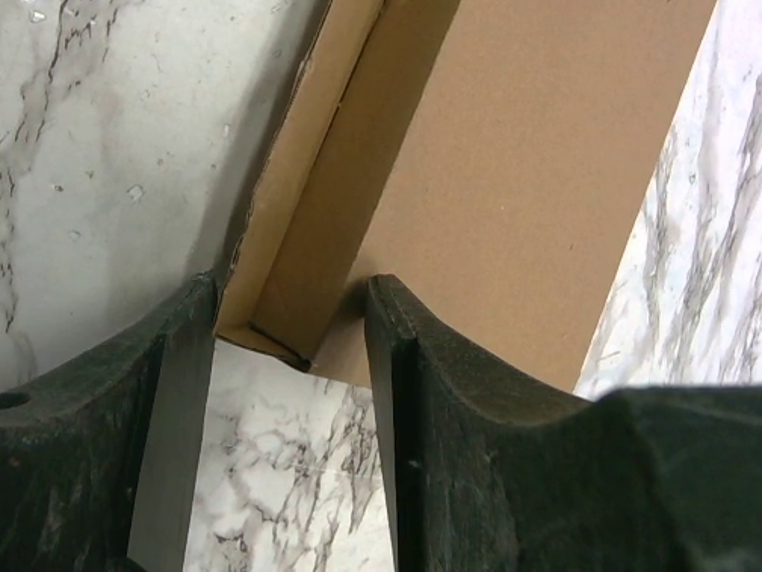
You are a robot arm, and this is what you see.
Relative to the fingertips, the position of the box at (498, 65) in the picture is higher.
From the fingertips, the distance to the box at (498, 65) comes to 3.2 inches.
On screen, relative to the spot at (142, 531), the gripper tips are higher.
